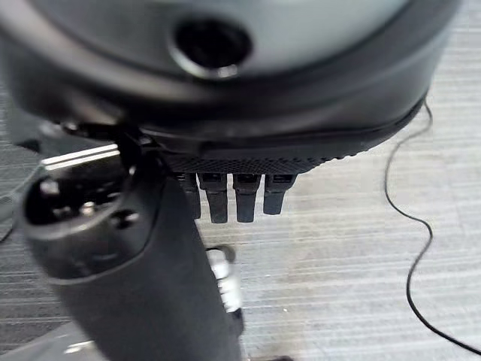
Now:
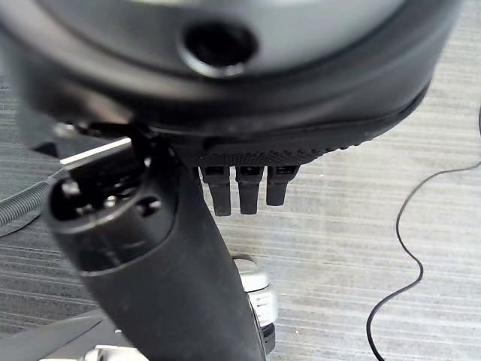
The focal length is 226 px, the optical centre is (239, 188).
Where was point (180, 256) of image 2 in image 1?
on the gripper
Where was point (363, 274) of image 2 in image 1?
[338, 244]
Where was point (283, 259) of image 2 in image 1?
[262, 242]
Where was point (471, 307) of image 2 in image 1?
[440, 259]
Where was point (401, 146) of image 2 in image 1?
hidden
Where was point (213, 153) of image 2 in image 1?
on the gripper
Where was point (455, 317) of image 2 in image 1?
[428, 270]
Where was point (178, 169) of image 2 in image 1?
on the gripper
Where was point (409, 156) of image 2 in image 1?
hidden
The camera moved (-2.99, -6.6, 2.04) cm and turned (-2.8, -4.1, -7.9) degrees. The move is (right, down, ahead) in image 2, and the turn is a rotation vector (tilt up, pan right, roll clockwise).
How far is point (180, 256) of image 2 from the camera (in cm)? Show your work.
In image 1: it moves with the camera, so can't triangulate
Depth: about 6.8 cm
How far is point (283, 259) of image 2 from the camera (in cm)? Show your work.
In image 1: (262, 242)
Lens distortion: small
Without the rotation = (262, 242) rotated by (2.8, 4.1, 7.9) degrees = (271, 235)
Parallax in y = 235 - 259 = -24 px
Pixels from centre = 235 - 188 = 47 px
Depth = (focal length * move down - pixels from centre * move ahead) / parallax = (226 * (-6.6) - 47 * 2.04) / (-24) = (-1491.6 - 95.88) / (-24) = -1587.48 / (-24) = 66.1 cm
